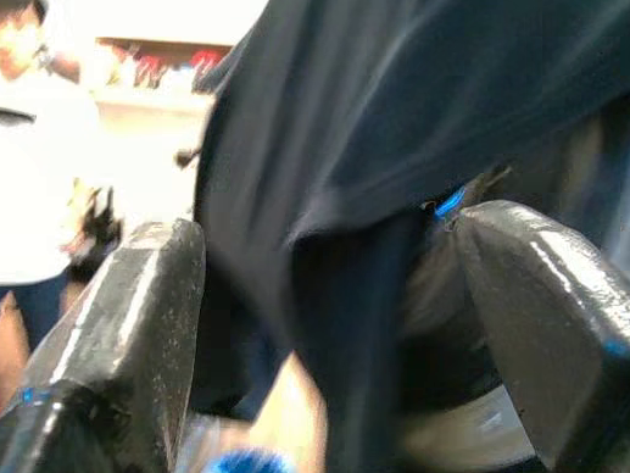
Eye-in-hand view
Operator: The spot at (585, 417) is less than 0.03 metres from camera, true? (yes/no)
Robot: No
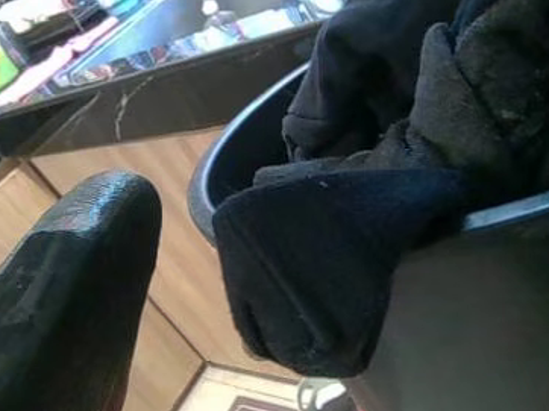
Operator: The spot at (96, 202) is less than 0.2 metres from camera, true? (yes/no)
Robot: Yes
